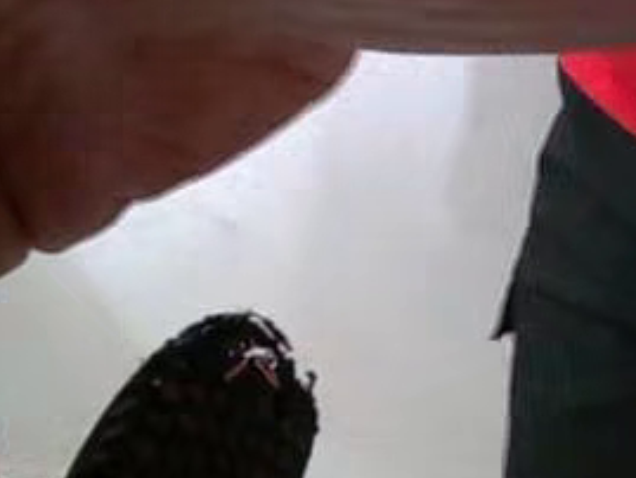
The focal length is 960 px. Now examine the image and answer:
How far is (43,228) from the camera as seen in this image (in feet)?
0.356

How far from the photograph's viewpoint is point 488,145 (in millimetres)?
553

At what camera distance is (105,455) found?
83 mm

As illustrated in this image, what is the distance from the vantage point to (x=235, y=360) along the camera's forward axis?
97mm

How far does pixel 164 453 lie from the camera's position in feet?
0.277

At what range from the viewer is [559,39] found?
9.5cm

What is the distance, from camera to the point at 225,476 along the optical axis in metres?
0.089

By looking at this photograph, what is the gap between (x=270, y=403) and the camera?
99 millimetres

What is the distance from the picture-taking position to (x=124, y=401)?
9.0 centimetres
